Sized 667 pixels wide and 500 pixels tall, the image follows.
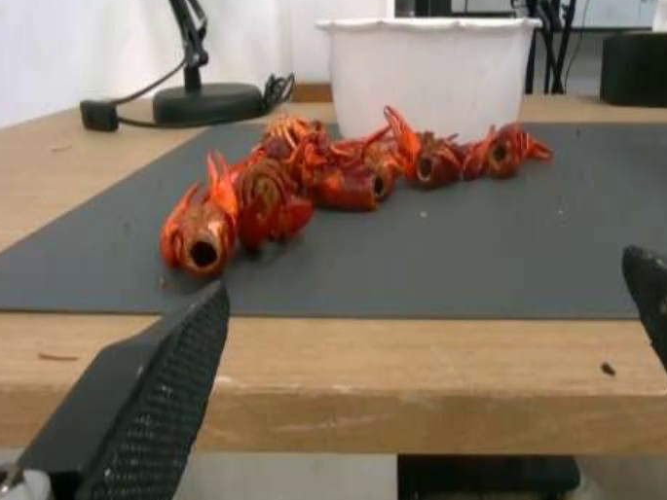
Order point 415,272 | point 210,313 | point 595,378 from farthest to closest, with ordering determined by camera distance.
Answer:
point 415,272
point 595,378
point 210,313

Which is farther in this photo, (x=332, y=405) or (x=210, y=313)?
(x=332, y=405)

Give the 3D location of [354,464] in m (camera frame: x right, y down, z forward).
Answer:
(0.047, 0.348, 1.038)

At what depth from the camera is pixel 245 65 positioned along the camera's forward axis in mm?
795

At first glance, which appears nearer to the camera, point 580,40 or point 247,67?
point 247,67

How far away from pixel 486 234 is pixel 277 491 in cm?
91.7

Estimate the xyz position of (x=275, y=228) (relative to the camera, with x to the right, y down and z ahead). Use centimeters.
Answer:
(-3.1, -0.9, 26.2)

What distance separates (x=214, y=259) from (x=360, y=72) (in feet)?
0.769

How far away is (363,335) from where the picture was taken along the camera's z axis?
0.661 feet

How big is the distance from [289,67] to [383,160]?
0.493 meters

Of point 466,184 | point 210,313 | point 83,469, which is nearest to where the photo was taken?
point 83,469

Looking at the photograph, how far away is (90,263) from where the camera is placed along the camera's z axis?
27.6 centimetres

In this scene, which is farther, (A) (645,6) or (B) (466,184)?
(A) (645,6)

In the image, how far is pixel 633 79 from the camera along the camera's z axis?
24.79 inches

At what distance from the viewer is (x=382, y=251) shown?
0.266 meters

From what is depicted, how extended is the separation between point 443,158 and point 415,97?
0.075 metres

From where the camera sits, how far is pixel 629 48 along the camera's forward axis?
621 mm

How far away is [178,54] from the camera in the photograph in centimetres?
80.6

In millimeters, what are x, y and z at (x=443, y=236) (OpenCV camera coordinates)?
(65, -6, 280)

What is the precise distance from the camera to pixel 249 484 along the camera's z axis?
1.073 metres

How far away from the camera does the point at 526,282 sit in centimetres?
22.7

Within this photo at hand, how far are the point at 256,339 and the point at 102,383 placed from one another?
117 millimetres

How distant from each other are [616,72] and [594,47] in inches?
81.91
